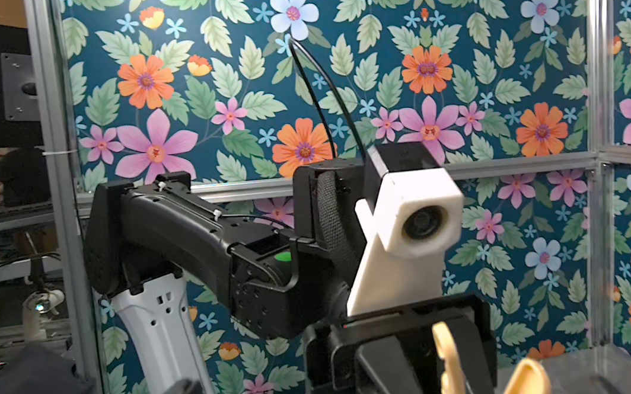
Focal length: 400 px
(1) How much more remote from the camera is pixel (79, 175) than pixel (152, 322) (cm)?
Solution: It's 25.4 cm deeper.
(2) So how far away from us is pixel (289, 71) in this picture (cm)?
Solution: Somewhere near 72.7 cm.
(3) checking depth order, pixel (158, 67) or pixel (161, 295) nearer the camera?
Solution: Pixel (161, 295) is in front.
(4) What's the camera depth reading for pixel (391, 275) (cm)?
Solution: Somewhere near 20.0 cm.
